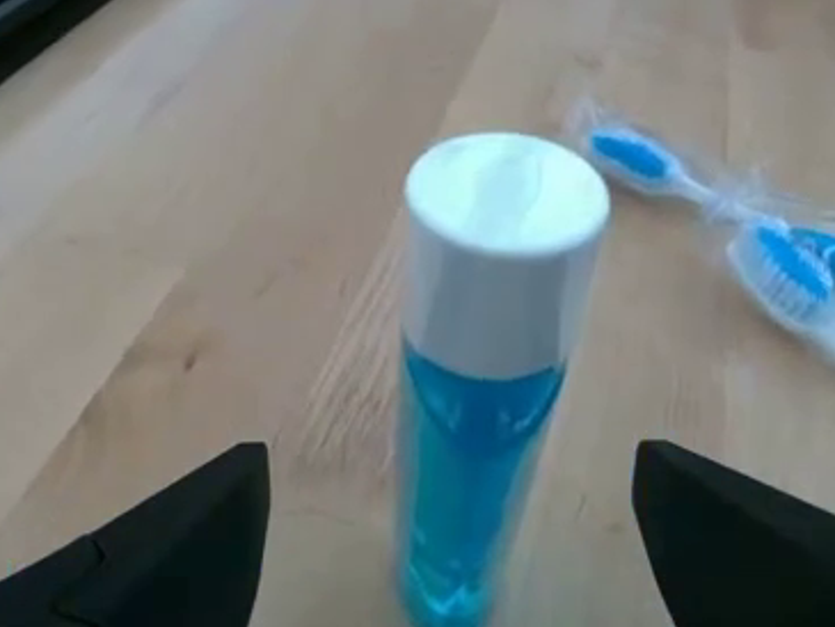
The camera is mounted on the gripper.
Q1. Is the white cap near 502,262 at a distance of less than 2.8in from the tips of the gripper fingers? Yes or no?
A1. yes

